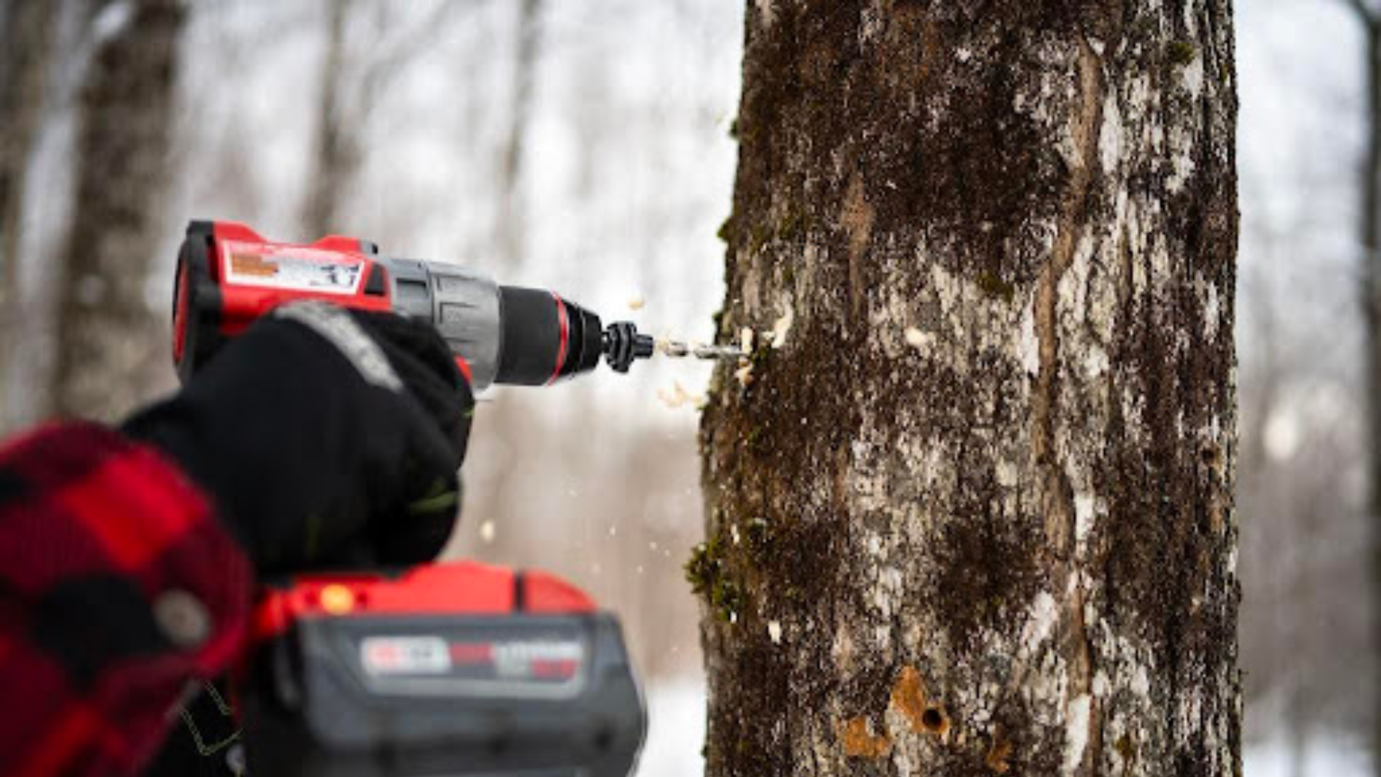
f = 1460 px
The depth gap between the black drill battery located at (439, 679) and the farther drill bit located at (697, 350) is 23.4cm.
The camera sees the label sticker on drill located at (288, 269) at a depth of 60.5cm.
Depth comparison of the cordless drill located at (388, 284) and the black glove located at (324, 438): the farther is the cordless drill.
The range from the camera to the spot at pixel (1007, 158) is 64.5cm.
